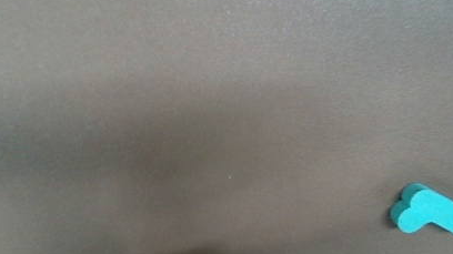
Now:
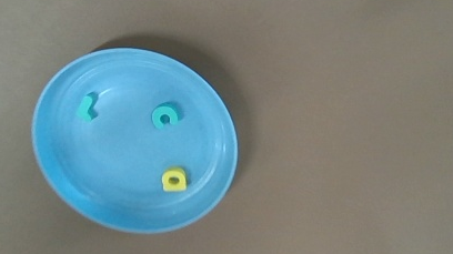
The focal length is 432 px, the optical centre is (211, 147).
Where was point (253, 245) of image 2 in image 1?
out of view
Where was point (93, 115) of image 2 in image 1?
out of view
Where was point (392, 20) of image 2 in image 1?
[77, 235]
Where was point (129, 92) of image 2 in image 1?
out of view
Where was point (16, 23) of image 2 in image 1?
out of view
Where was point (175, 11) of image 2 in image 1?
out of view
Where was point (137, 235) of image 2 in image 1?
out of view
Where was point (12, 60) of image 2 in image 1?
out of view
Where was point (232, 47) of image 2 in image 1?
out of view
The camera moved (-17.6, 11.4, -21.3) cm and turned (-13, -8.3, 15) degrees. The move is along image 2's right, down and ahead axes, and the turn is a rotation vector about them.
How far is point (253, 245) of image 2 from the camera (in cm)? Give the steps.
Match in image 1: out of view, so can't triangulate
Depth by eye ≈ 49.0 cm
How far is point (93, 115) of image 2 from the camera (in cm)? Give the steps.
Match in image 1: out of view, so can't triangulate
Depth by eye ≈ 42.1 cm
